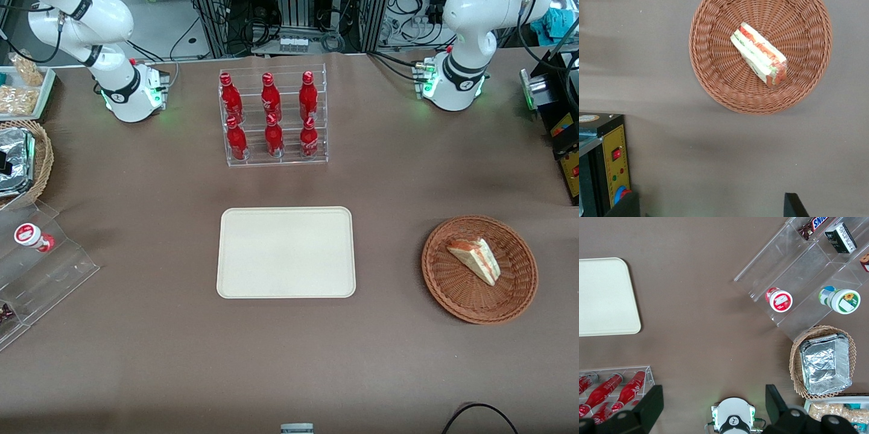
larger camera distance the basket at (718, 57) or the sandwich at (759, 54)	The basket
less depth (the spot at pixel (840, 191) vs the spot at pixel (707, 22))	The spot at pixel (707, 22)
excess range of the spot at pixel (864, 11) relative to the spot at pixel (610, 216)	15.7 in
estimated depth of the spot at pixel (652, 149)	25.7 in
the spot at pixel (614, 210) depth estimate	4.9 in
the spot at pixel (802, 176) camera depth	24.7 in
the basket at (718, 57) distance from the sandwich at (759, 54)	5.0 in
